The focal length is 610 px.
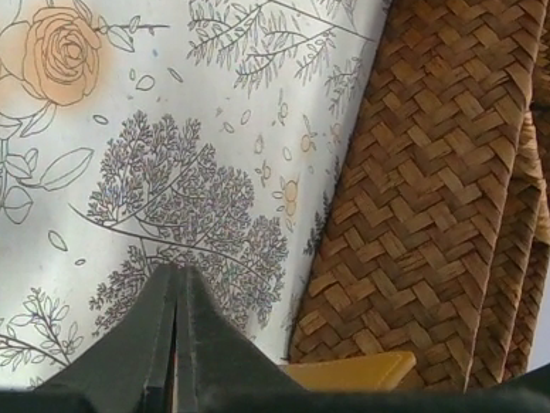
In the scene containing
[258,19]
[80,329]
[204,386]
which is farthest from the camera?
[258,19]

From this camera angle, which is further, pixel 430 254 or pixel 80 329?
pixel 430 254

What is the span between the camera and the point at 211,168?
0.224 m

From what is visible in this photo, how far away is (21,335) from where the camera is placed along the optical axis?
0.513 feet

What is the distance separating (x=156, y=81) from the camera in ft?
0.625

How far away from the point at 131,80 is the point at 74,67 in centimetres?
2.3

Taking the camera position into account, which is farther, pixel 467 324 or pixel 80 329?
pixel 467 324

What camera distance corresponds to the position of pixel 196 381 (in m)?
0.077

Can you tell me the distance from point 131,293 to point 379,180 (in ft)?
0.509

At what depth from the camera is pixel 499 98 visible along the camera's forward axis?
0.301m

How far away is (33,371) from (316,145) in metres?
0.176

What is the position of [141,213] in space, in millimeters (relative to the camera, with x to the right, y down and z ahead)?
(-44, 2, 192)

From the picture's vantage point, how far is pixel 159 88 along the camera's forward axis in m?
0.193

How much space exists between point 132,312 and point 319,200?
0.679 ft

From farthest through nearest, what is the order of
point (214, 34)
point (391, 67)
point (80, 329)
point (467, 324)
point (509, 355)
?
point (509, 355)
point (391, 67)
point (467, 324)
point (214, 34)
point (80, 329)

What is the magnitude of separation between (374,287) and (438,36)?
13.7cm

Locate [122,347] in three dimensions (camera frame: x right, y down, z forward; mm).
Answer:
(-23, 21, 89)

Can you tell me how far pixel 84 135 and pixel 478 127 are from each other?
20.0cm

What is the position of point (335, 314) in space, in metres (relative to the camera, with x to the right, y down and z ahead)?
(0.026, 0.050, 0.290)

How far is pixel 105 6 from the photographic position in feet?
0.550

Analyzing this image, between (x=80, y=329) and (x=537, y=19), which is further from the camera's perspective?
(x=537, y=19)

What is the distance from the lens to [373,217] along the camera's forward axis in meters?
0.301

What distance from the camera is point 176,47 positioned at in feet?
0.645
